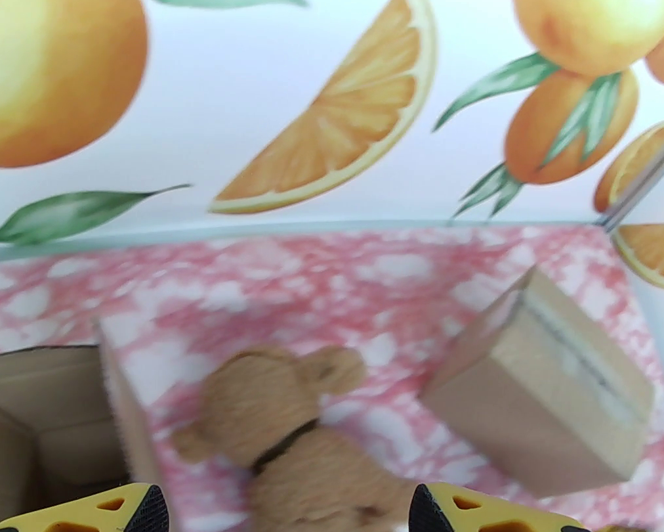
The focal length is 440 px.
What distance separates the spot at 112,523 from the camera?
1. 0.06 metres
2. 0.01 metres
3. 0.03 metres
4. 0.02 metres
1
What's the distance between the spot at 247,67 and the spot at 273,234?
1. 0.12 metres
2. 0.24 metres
2
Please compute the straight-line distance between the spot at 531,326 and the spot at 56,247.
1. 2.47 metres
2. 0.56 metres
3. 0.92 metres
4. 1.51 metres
2
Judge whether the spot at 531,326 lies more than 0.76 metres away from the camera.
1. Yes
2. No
2
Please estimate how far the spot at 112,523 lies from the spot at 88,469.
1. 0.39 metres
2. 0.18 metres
1
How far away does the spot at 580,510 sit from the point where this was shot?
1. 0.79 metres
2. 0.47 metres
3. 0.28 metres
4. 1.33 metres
2
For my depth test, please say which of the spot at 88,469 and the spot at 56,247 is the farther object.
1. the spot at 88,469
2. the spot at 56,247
2
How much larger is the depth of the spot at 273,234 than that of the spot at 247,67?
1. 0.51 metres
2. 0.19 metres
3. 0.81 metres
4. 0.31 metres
2
